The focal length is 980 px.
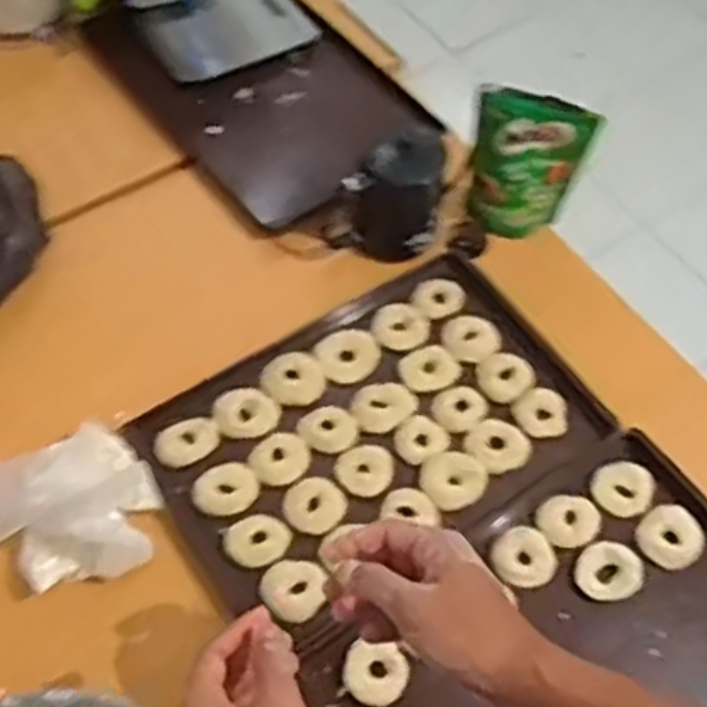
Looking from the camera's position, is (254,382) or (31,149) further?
(31,149)

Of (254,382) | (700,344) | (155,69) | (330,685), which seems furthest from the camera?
(700,344)

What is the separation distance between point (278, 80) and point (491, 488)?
0.498 m

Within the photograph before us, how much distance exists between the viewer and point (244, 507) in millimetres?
810

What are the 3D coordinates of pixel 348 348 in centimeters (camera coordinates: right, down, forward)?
(-0.5, -0.5, 89.0)

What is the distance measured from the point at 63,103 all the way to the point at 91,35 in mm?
138

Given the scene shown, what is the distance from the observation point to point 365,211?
91.1 cm

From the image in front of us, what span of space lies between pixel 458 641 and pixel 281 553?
0.280 metres

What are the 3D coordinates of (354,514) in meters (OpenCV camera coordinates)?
(0.000, 0.133, 0.817)

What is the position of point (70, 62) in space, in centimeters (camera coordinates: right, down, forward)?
(-30.0, -30.9, 103.2)

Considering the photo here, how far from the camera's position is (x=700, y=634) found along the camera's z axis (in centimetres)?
79.0

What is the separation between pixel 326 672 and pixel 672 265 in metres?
1.372

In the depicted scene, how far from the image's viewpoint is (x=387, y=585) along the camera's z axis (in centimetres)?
55.0

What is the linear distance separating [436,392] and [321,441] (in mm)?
117

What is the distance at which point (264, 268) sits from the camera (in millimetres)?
952

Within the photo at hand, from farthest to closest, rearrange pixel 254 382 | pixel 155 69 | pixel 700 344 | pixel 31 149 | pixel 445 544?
pixel 700 344
pixel 155 69
pixel 31 149
pixel 254 382
pixel 445 544

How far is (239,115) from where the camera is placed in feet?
3.413

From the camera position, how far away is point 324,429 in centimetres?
85.0

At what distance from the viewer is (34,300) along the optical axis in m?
0.921

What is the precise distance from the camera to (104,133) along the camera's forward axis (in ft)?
3.214

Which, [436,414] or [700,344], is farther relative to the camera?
[700,344]

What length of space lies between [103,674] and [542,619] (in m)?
0.345

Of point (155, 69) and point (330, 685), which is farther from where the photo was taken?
point (155, 69)
